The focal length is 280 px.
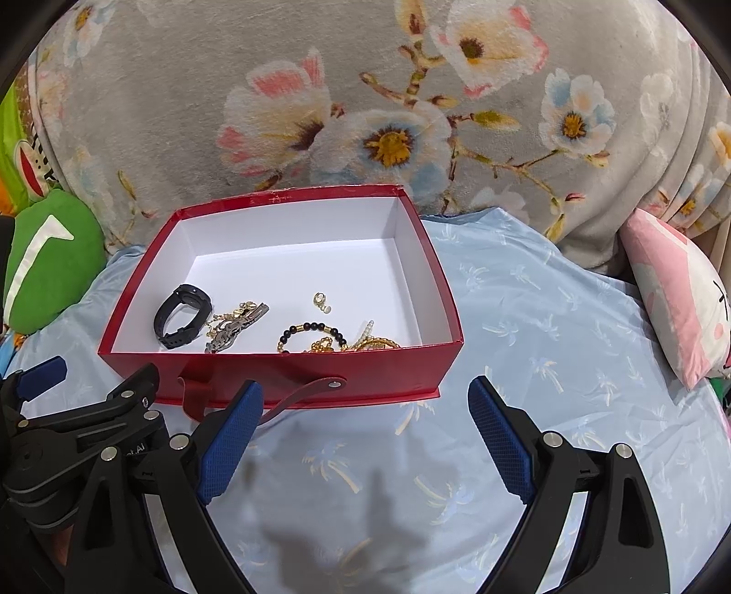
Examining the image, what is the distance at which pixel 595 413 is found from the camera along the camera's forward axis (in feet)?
0.756

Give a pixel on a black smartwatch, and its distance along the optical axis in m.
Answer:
(183, 315), 0.310 m

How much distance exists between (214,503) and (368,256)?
0.345 metres

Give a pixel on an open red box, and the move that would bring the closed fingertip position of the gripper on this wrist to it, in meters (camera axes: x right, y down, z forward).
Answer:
(283, 370), offset (-0.062, 0.010, 0.069)

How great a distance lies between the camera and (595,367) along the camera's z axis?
28.1 centimetres

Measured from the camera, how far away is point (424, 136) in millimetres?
348

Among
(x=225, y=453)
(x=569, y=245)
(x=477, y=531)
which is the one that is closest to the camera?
(x=225, y=453)

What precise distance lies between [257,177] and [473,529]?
51.2 centimetres

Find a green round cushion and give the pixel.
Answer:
(46, 261)

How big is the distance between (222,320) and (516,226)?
1.584 feet

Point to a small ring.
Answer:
(321,299)

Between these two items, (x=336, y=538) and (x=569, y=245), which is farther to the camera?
(x=569, y=245)

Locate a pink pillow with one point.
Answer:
[672,293]

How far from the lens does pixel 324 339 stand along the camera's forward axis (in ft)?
0.970

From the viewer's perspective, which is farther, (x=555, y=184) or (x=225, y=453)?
(x=555, y=184)

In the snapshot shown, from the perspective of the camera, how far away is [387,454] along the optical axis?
218 millimetres

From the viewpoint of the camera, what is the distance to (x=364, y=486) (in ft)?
0.641

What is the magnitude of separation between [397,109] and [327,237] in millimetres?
212

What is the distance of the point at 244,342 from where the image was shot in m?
0.292

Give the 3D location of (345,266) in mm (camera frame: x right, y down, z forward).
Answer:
(-29, -54, 373)

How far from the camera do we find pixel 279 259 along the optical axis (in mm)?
381

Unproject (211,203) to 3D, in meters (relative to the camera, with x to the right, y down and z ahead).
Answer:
(-0.215, -0.143, 0.329)
